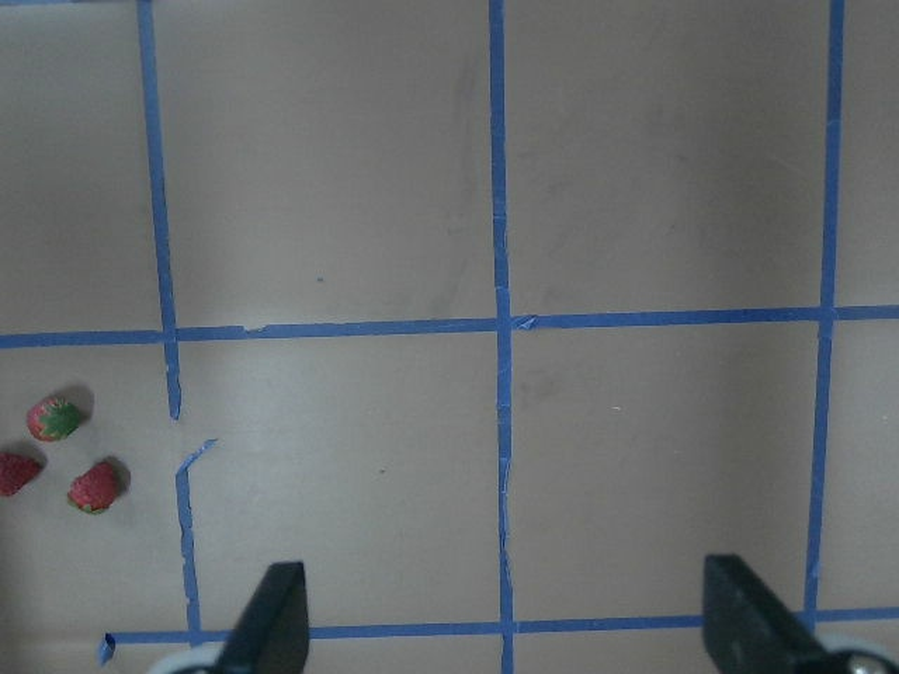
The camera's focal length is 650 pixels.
I need to line up with the strawberry at (54, 417). How far sideways?
1. 295 mm to the right 2. 295 mm to the left
2.
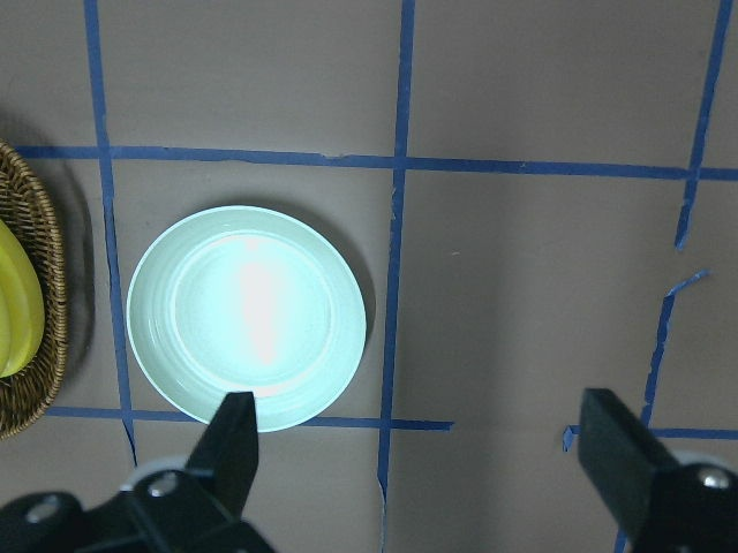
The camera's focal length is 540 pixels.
I need to line up with the plate at (245, 302). How far sideways?
1. 131 mm to the right 2. 131 mm to the left
2.
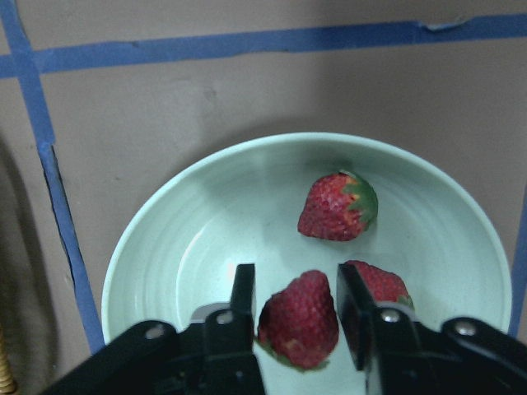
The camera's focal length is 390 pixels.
I need to line up with the plate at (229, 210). How far sideways?
1. 32 mm to the left 2. 32 mm to the right
1.
